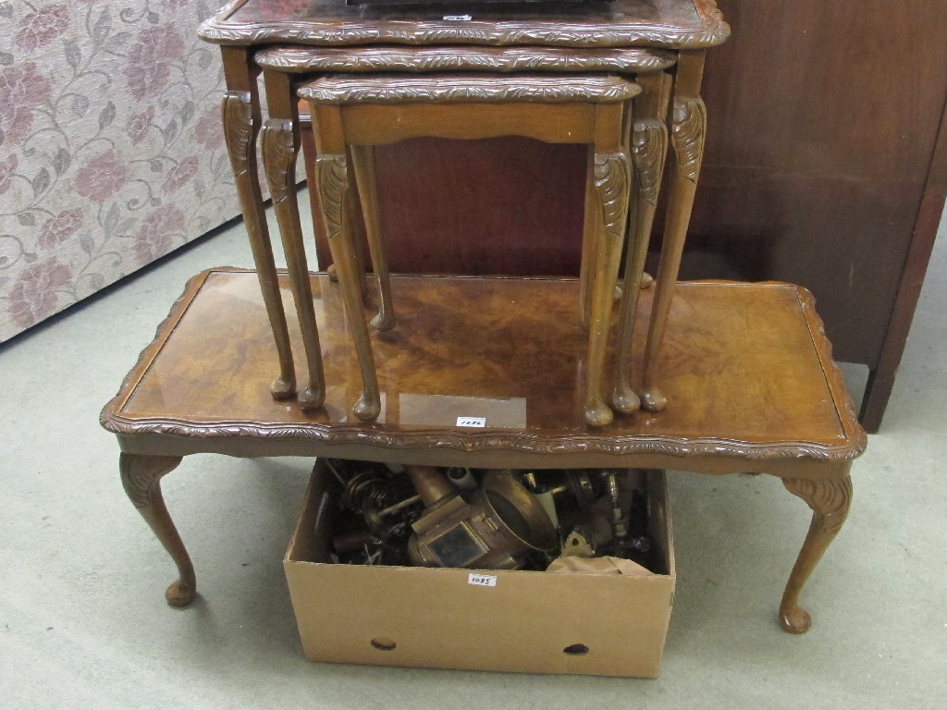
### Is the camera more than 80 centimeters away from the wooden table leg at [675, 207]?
Yes

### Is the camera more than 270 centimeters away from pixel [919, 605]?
No

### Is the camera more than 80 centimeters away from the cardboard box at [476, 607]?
Yes

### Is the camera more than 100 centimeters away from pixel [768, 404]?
Yes

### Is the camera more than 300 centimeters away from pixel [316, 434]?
No

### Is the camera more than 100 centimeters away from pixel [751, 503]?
Yes

